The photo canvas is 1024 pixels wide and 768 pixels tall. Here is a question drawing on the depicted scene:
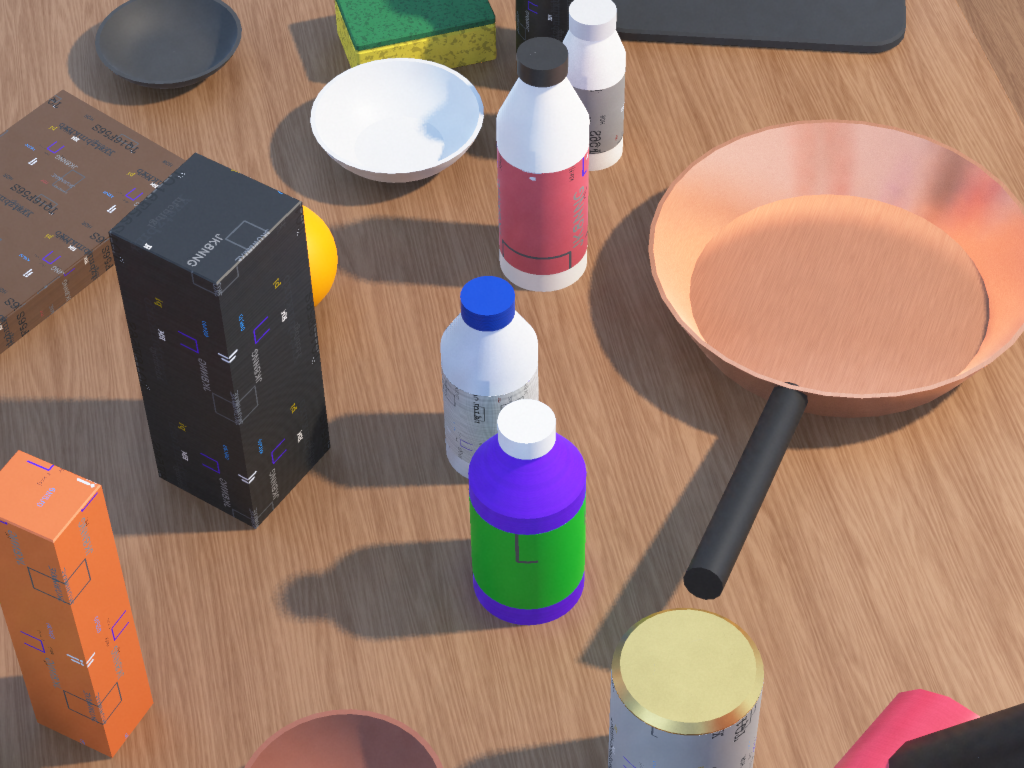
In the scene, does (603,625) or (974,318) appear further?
(974,318)

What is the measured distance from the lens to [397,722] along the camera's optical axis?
114.6 cm

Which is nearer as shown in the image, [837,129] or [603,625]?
[603,625]

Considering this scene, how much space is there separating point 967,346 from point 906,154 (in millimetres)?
146

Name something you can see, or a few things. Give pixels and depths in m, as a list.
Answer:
- box [69, 605]: 1.075 m

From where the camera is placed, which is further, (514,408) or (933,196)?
(933,196)

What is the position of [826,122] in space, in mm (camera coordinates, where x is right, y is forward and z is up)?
(203, 1436, 169)

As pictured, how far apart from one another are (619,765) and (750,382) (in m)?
0.291

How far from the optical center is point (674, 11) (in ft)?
5.145

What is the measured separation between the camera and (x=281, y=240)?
116.6cm

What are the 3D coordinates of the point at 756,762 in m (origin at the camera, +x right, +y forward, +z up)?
(0.128, 1.170, -0.199)

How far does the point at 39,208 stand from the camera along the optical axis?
1.423 m

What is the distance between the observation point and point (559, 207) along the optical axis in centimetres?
134.9

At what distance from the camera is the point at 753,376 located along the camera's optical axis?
1.293 metres

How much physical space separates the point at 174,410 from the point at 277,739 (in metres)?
0.206

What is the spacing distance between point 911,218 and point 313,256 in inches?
15.30

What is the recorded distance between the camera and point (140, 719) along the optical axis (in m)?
1.191

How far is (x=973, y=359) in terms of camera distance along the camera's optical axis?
135.0 cm
